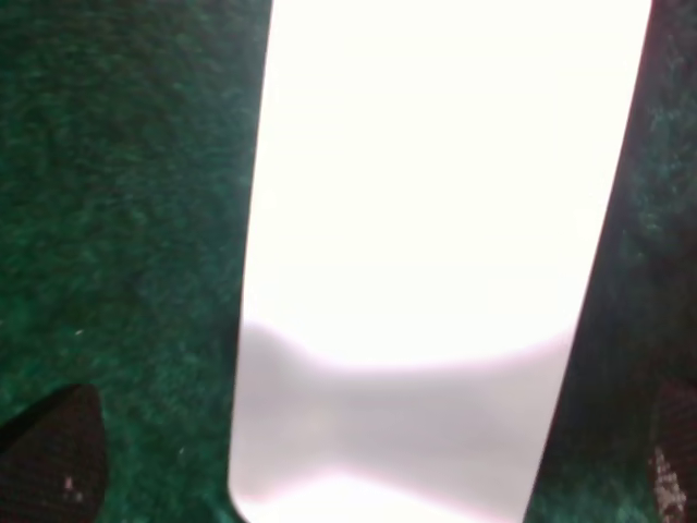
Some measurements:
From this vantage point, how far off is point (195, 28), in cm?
12.8
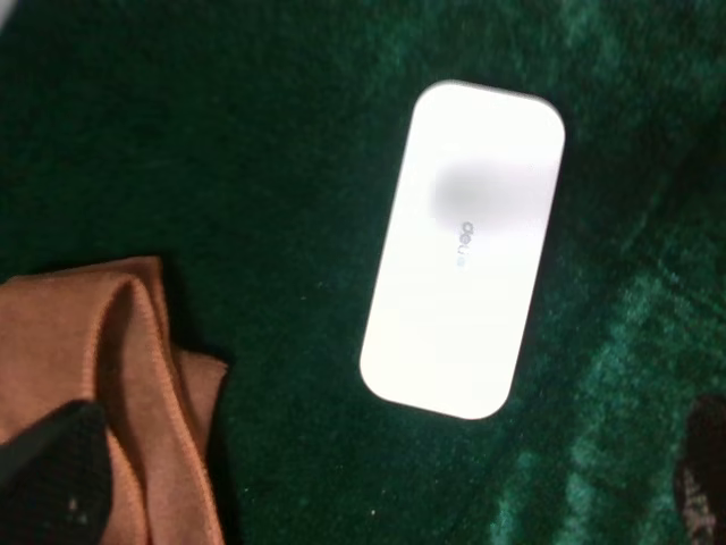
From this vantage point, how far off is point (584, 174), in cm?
28.2
